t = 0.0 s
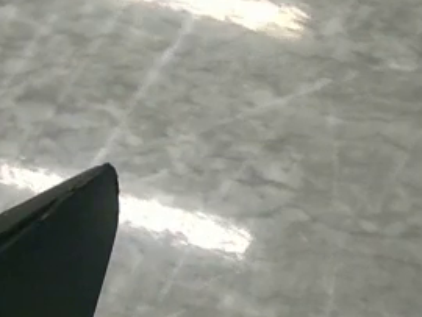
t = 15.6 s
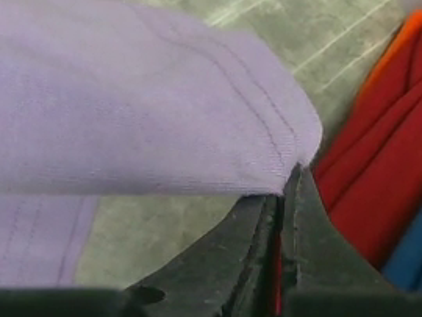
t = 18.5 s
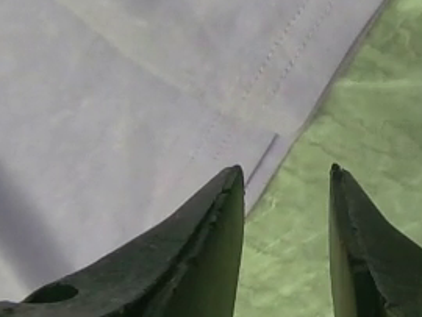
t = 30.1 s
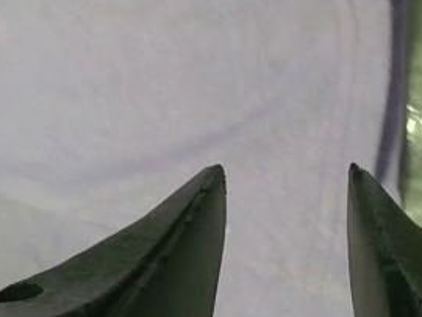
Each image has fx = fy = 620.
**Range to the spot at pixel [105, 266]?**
9.2cm

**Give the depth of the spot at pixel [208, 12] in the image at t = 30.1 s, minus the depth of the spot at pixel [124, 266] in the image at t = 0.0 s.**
-15.5cm

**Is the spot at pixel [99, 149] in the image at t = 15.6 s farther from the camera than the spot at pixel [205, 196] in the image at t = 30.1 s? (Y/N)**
Y

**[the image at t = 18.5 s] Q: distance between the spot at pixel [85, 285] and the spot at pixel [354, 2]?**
12.7cm

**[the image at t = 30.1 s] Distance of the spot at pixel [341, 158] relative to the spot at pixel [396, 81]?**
3.5cm

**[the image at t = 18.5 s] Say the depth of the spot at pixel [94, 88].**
20.5cm

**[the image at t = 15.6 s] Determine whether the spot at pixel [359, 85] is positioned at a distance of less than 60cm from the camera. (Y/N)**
Y

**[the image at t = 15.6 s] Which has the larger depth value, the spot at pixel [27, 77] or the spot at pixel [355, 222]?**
the spot at pixel [355, 222]

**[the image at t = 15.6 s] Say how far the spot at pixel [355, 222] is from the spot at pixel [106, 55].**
12.3cm

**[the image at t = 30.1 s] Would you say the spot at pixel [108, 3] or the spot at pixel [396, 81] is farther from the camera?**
the spot at pixel [108, 3]

